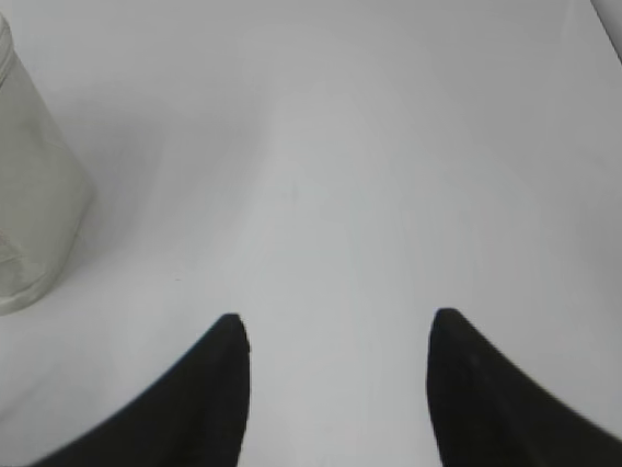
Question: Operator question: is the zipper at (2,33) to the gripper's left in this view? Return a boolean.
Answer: true

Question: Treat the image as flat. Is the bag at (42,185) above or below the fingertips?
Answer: above

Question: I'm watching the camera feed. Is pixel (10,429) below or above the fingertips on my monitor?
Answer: below

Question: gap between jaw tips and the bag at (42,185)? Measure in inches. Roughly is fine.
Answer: 13 inches

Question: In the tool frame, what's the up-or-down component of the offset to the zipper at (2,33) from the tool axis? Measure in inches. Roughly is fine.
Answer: 2 inches up

